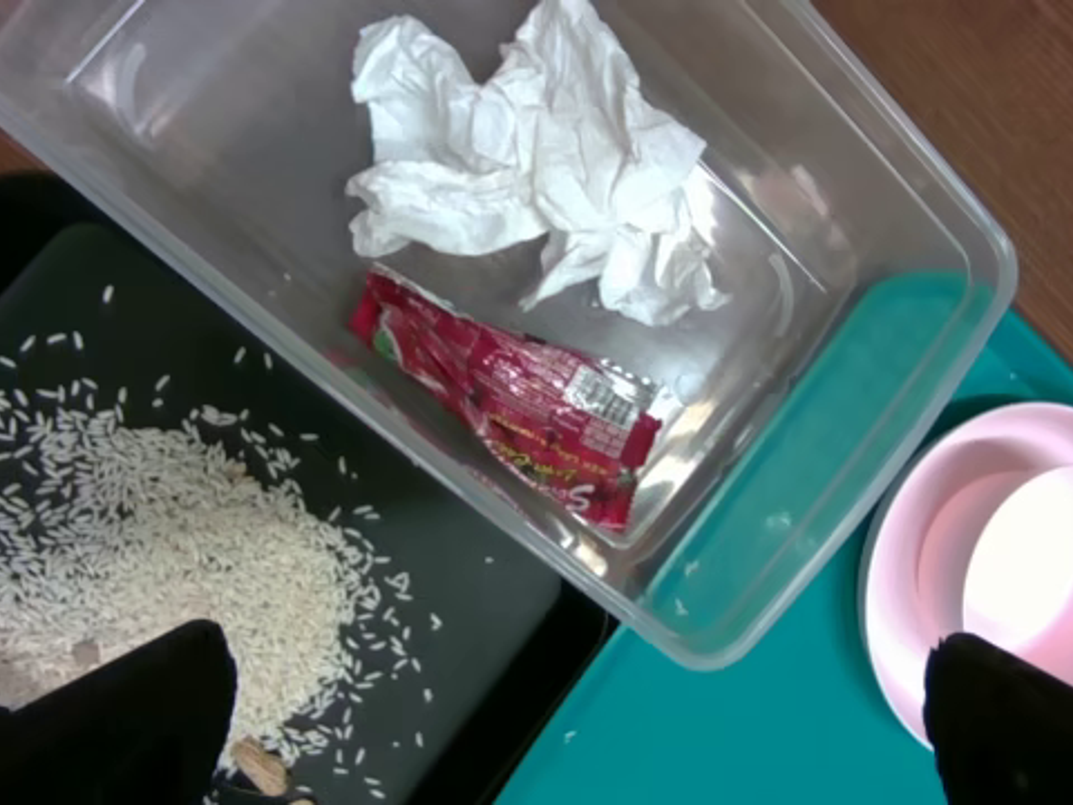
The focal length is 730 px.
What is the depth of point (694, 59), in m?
0.304
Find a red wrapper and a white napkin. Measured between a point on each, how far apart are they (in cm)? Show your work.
Red wrapper: pixel (553, 410), depth ≈ 30.5 cm
White napkin: pixel (528, 155), depth ≈ 26.3 cm
Difference across the image ≈ 9.3 cm
Depth difference = 30.5 − 26.3 = 4.2 cm
Straight-line distance = √(difference across the image² + depth difference²) = √(9.3² + 4.2²) = 10.2 cm
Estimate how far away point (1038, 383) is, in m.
0.372
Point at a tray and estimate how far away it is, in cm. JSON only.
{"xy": [783, 723], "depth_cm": 35.7}
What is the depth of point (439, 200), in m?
0.270
